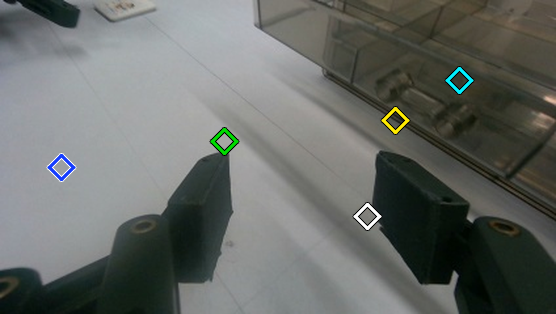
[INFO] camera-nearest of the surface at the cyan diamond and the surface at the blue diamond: the surface at the cyan diamond
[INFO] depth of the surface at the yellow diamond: 21.9 centimeters
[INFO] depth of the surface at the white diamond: 16.4 centimeters
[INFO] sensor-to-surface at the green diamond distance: 20.2 centimeters
